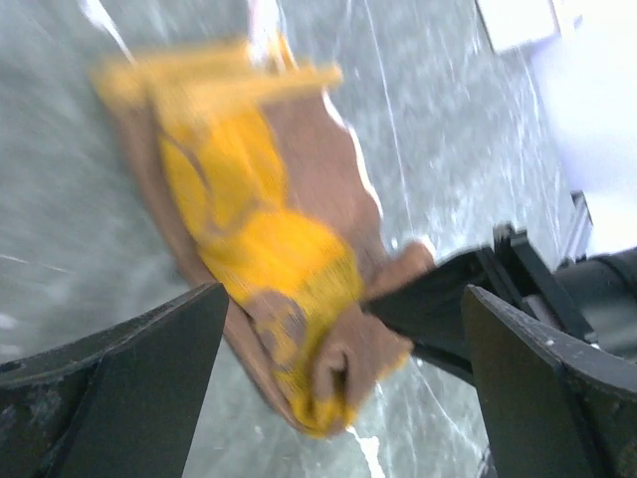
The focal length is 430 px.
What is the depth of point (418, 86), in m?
0.388
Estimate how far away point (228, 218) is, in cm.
20.4
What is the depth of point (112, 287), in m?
0.179
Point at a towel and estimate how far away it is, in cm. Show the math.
Location: (242, 151)
Endpoints: (198, 48), (370, 394)
Span in pixels = √((370 - 198)² + (394 - 48)²) = 386 px
Physical span ≈ 19.1 cm
Distance from the camera = focal length · physical span / span in pixels = 430 · 19.1 / 386 = 21.3 cm
